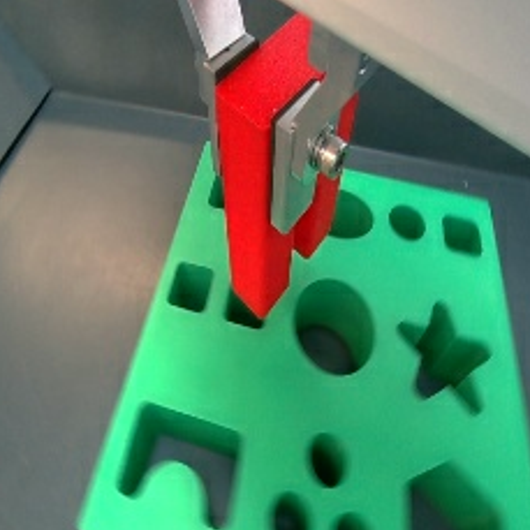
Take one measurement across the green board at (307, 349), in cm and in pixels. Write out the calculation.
Physical span ≈ 23.5 cm
Endpoints: (137, 349), (512, 349)
Span in the image = 512 - 137 = 375 px
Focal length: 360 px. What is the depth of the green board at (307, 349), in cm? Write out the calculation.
Depth = focal length × physical span / span in the image = 360 × 23.5 / 375 = 22.6 cm
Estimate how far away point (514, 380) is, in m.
0.215
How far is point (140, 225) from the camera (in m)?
0.333
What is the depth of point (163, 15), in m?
0.353
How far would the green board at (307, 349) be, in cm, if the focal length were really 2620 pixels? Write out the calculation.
Depth = focal length × physical span / span in the image = 2620 × 23.5 / 375 = 164.2 cm
